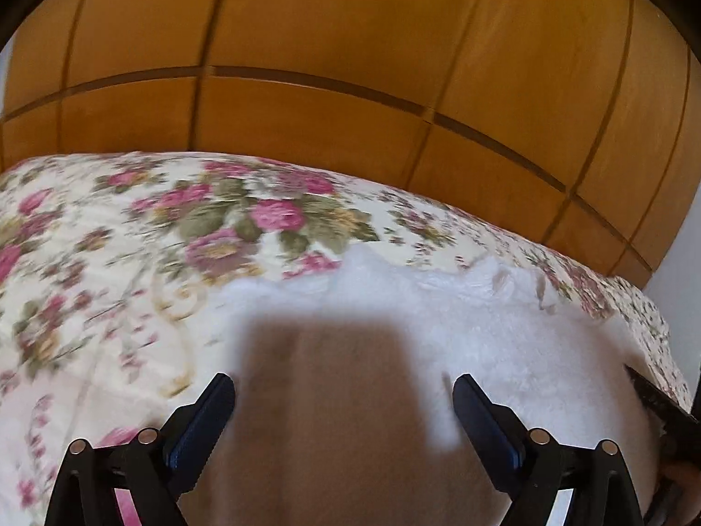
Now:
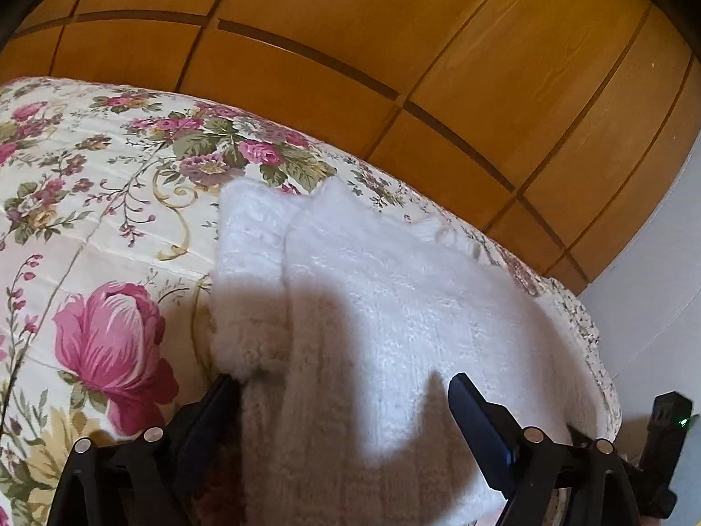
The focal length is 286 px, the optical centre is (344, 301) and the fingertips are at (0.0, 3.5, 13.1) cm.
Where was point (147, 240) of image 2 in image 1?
[149, 371]
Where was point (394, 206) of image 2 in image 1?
[442, 249]
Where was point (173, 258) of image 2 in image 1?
[176, 394]
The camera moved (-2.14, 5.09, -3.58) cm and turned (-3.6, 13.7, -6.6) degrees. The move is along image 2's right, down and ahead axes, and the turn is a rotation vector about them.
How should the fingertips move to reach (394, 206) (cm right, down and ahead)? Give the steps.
In image 1: (442, 249)
Lens distortion: too large to triangulate
Estimated depth ≈ 33.7 cm
Right of the camera ≈ 6.1 cm
Down from the camera ≈ -11.7 cm
Offset = (right, down, depth) - fingertips = (6.1, -11.7, 33.7) - (0.0, 3.5, 13.1) = (6.1, -15.2, 20.6) cm
Would closing now pinch that exact spot? no
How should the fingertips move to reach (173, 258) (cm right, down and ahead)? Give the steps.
In image 1: (176, 394)
Lens distortion: too large to triangulate
Estimated depth ≈ 13.4 cm
Right of the camera ≈ -9.3 cm
Down from the camera ≈ -2.3 cm
Offset = (right, down, depth) - fingertips = (-9.3, -2.3, 13.4) - (0.0, 3.5, 13.1) = (-9.3, -5.8, 0.3) cm
Would closing now pinch that exact spot? no
